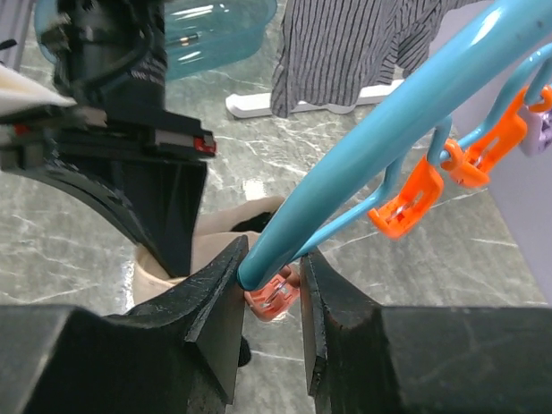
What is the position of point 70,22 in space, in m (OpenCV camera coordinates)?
(-0.103, -0.092, 0.176)

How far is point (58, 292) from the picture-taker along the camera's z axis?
0.431m

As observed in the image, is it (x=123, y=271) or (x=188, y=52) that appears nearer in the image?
(x=123, y=271)

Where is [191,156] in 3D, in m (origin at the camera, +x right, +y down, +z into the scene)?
(-0.051, -0.031, 0.214)

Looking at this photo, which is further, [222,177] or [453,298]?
[222,177]

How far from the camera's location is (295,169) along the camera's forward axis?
523 mm

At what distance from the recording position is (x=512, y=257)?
471 millimetres

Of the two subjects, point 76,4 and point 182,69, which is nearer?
point 76,4

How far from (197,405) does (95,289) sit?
0.417 meters

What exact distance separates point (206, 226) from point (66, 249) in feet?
0.820

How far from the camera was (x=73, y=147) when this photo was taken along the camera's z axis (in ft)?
0.525

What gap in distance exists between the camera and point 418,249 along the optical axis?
1.546 feet

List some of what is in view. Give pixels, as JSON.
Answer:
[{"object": "hoop", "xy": [386, 141]}]

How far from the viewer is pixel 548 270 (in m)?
0.437

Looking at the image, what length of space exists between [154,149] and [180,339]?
151mm

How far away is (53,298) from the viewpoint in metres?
0.428

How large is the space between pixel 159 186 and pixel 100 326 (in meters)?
0.185

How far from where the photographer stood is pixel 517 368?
0.030 metres
